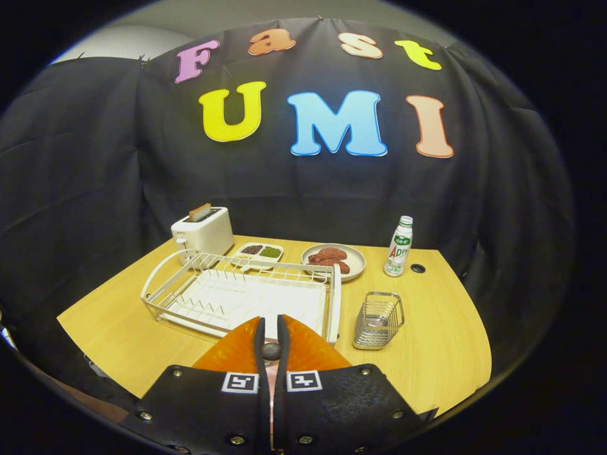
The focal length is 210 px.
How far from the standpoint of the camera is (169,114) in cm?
69.9

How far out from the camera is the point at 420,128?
1.945 feet

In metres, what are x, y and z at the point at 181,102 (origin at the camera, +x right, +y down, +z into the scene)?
(-0.537, -0.694, 0.678)

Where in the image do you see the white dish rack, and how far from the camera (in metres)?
(241,294), 0.477 metres

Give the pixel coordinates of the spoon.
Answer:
(272,351)

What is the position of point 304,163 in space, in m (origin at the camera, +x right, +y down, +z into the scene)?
(0.009, -0.271, 0.737)

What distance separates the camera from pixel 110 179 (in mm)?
619

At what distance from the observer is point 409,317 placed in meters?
0.392

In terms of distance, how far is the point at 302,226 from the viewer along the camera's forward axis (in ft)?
2.707

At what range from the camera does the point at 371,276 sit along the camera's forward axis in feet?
1.883

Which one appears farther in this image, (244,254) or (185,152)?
(185,152)

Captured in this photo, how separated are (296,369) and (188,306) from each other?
45.7 centimetres

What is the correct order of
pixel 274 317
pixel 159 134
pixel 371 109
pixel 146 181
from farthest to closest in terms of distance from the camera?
1. pixel 146 181
2. pixel 159 134
3. pixel 371 109
4. pixel 274 317

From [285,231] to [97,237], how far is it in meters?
0.878

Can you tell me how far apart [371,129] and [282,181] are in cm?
40.9

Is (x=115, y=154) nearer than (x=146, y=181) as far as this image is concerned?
Yes

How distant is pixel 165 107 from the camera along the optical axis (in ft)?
2.224

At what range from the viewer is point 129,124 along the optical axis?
2.050 ft

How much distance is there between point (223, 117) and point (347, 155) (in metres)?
0.532
